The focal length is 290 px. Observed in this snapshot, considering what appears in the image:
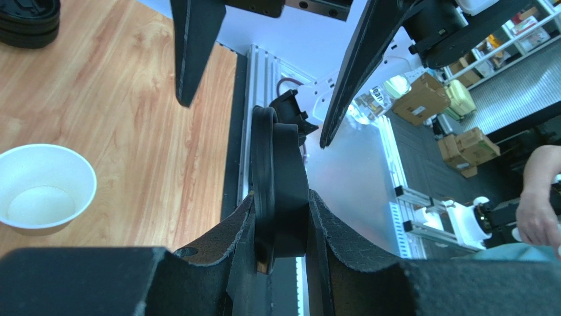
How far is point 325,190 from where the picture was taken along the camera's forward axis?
2.190ft

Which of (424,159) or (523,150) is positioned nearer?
(424,159)

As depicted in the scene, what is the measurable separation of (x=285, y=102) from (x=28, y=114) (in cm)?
36.5

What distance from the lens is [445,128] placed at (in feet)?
12.240

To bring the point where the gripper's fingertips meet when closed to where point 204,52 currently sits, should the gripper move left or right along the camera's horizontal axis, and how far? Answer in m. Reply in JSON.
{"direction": "left", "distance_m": 0.046}

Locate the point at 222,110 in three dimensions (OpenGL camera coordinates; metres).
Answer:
(-0.128, 0.104, -0.591)

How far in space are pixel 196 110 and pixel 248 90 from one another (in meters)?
0.159

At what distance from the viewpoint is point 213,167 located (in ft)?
1.692

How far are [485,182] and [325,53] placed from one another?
4.505 meters

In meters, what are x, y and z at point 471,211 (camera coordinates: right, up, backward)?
(0.608, -0.165, -0.915)

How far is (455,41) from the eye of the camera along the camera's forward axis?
1.187 ft

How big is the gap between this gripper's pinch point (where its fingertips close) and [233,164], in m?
0.413

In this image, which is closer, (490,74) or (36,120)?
(36,120)

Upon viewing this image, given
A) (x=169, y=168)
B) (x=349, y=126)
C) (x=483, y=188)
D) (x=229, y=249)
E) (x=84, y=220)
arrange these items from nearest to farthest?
1. (x=229, y=249)
2. (x=84, y=220)
3. (x=169, y=168)
4. (x=349, y=126)
5. (x=483, y=188)

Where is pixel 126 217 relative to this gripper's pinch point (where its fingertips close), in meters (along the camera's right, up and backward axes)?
(-0.220, -0.059, -0.245)

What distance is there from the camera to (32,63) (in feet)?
1.335

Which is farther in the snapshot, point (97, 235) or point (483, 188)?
point (483, 188)

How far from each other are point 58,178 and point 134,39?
0.322 metres

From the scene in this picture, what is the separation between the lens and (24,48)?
40.9 centimetres

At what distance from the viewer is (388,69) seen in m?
0.411

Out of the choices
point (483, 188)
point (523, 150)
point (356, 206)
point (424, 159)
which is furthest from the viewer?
point (483, 188)

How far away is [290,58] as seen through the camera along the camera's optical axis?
80.8 cm

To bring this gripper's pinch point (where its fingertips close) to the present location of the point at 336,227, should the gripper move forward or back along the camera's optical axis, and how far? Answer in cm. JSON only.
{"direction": "back", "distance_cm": 5.5}

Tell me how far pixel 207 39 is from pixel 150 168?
0.335m

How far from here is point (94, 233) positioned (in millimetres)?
364

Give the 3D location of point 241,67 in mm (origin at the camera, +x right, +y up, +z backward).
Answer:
(-107, 232, -709)

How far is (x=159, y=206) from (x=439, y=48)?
453 mm
